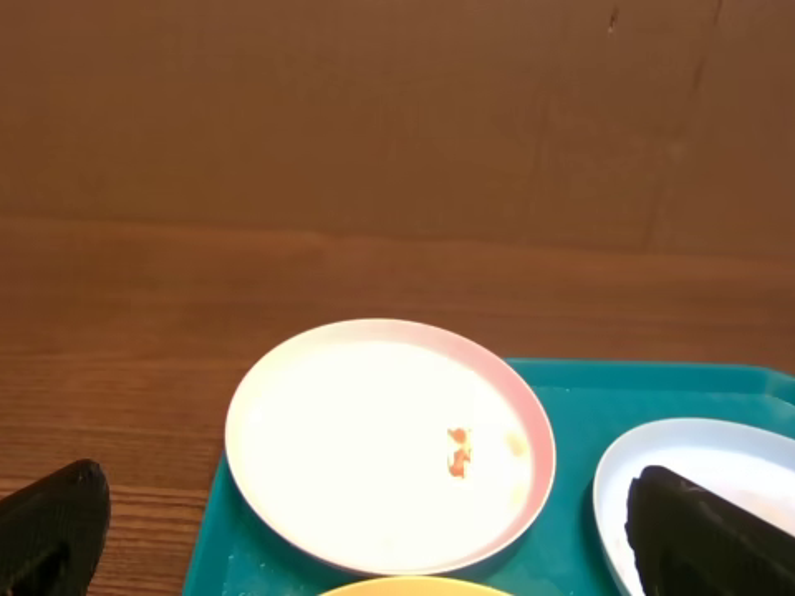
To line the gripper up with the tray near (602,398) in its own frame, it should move 6.5 inches right and 6.3 inches down.
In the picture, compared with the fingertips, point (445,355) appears higher.
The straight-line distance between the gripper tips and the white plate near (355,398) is 10.2 inches.
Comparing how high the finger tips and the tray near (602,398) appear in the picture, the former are lower.
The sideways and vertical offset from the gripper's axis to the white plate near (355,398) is 0.4 inches left and 5.5 inches down.
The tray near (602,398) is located 13.2 inches from the end effector's fingertips.
